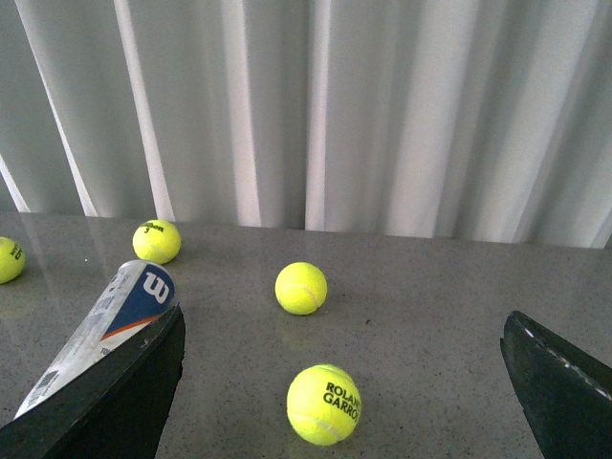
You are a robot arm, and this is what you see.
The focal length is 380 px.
Which one is more distant from the lens: the point at (x=584, y=321) or the can at (x=110, y=326)?
The point at (x=584, y=321), by depth.
Find the depth of the point at (x=112, y=92).
The camera is 24.9in from the point at (x=112, y=92).
Measure how much further back the point at (x=309, y=195) is relative to the point at (x=261, y=91).
Around 3.9in, I think.
